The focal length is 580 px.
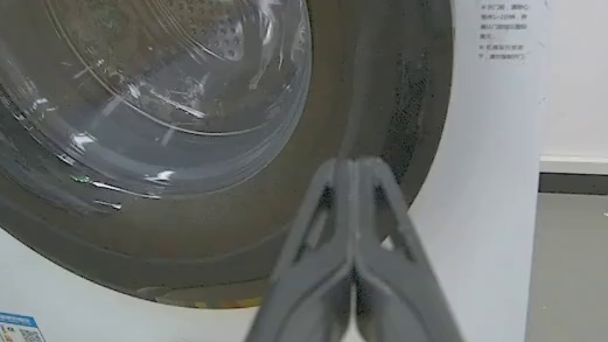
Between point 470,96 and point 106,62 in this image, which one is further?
point 106,62

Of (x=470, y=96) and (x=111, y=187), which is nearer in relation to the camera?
(x=470, y=96)

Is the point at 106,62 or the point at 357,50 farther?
the point at 106,62

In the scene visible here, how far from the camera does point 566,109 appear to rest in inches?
34.40

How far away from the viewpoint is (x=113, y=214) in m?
0.523

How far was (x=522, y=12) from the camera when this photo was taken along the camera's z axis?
0.350 metres

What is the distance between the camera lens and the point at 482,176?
42.1 cm

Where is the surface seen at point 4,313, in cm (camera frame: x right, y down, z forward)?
(-35.2, 16.7, 69.9)

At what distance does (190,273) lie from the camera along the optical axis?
514 mm

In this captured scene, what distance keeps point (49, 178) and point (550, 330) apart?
0.626 metres

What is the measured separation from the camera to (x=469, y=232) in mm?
451

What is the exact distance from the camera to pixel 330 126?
40.9cm

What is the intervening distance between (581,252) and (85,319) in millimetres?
695

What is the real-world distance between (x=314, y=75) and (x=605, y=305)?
595 mm

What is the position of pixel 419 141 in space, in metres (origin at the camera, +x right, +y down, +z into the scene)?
(0.075, -0.019, 0.367)

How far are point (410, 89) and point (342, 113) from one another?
0.196 ft

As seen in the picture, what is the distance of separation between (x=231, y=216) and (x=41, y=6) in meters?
0.251

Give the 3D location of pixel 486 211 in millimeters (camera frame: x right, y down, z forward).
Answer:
(141, 32, 436)

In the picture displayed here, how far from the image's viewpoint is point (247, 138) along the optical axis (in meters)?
0.505

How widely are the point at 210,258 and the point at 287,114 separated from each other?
14.0 centimetres

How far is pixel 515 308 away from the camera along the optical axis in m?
0.479
